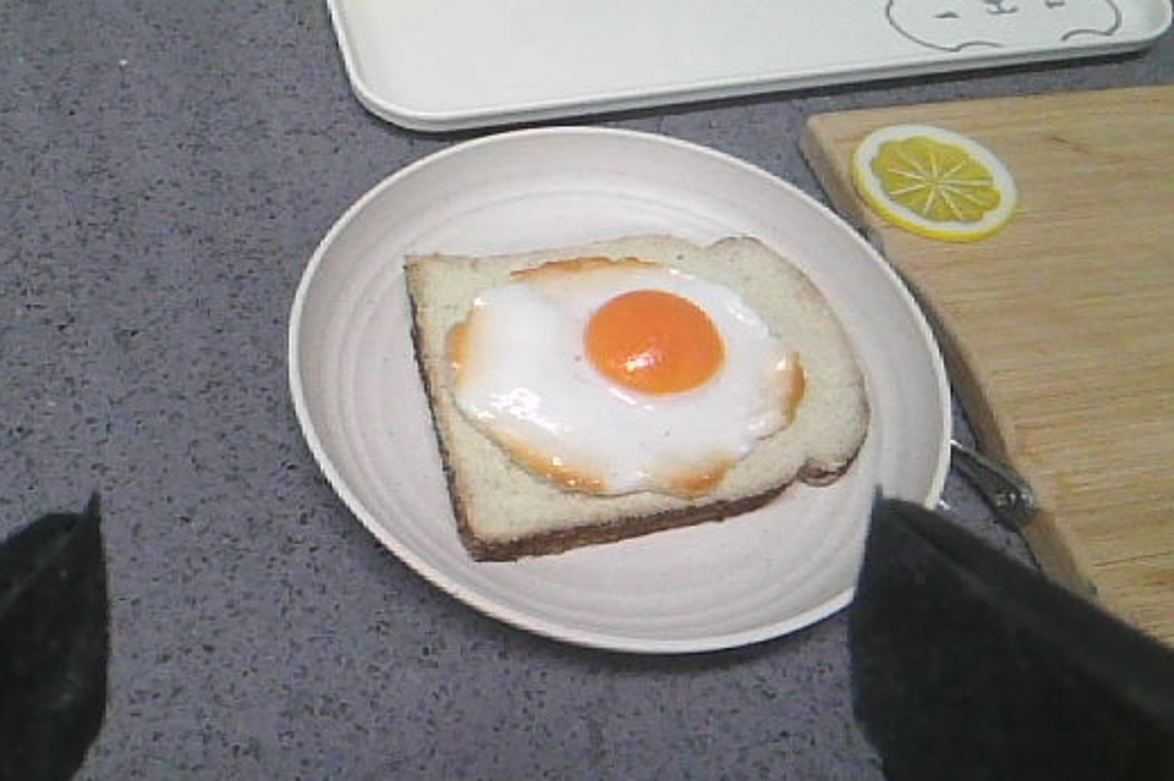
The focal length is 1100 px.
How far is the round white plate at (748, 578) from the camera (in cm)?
32.6
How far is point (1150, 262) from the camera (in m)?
0.400
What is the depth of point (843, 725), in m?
0.288
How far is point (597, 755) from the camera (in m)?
0.280
